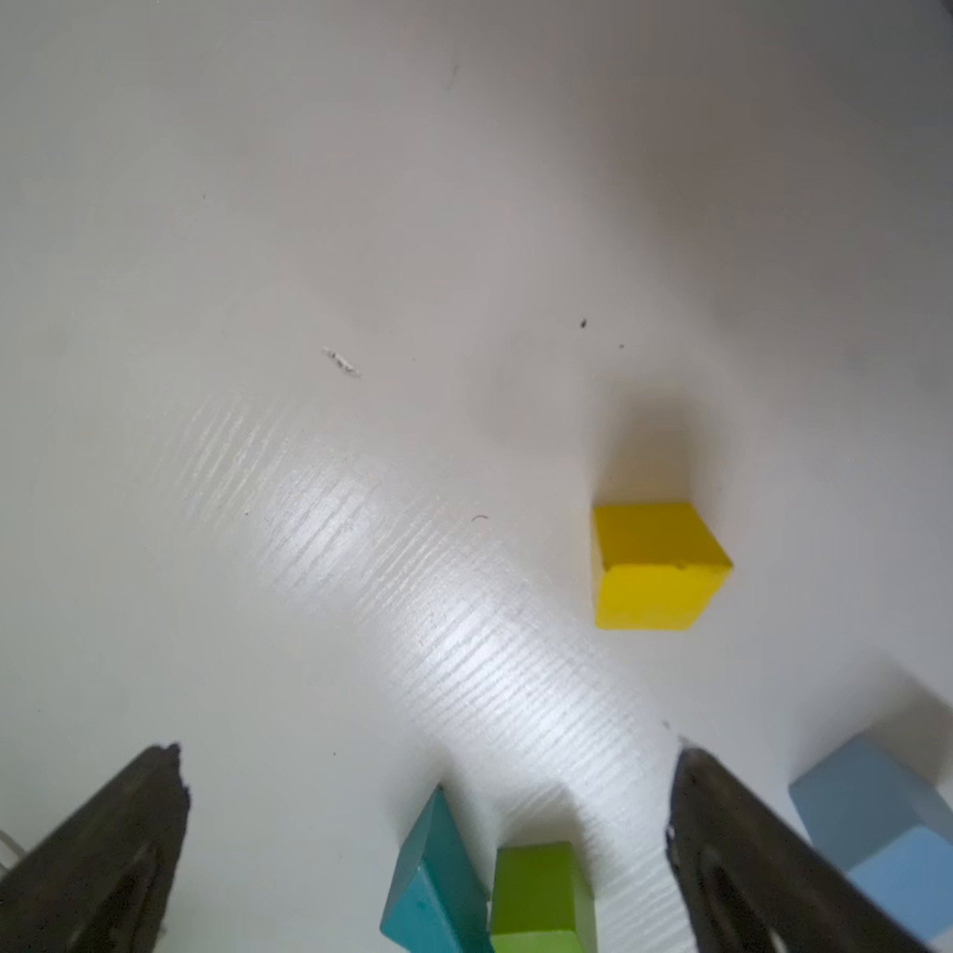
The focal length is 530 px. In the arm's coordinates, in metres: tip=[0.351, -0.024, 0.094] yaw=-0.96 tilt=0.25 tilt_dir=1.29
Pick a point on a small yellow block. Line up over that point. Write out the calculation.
Small yellow block: at (659, 557)
Where the gripper would land: (467, 564)
Offset right in the image ~ 0.050 m
Offset up in the image ~ 0.020 m
Image right, in the arm's axes = (cos(yaw), sin(yaw)) = (cos(-0.96), sin(-0.96)) = (0.574, -0.819)
Image up, in the arm's axes = (-sin(yaw), cos(yaw)) = (0.819, 0.574)
Move = offset right * image right + offset up * image up = 0.050 * (0.574, -0.819) + 0.020 * (0.819, 0.574) = (0.045, -0.029) m
New position = tip + move = (0.351, -0.024) + (0.045, -0.029) = (0.396, -0.053) m
Distance to move = sqrt(0.045**2 + (-0.029)**2) = 0.054 m
Lined up already (within 0.02 m)? 0.054 >= 0.02, so no
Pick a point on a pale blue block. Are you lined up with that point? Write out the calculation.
Pale blue block: at (881, 822)
Where the gripper would land: (467, 564)
Offset right in the image ~ 0.115 m
Offset up in the image ~ -0.049 m
Image right, in the arm's axes = (cos(yaw), sin(yaw)) = (cos(-0.96), sin(-0.96)) = (0.574, -0.819)
Image up, in the arm's axes = (-sin(yaw), cos(yaw)) = (0.819, 0.574)
Move = offset right * image right + offset up * image up = 0.115 * (0.574, -0.819) + (-0.049) * (0.819, 0.574) = (0.026, -0.122) m
New position = tip + move = (0.351, -0.024) + (0.026, -0.122) = (0.377, -0.146) m
Distance to move = sqrt(0.026**2 + (-0.122)**2) = 0.125 m
Lined up (within 0.02 m)? 0.125 >= 0.02, so no
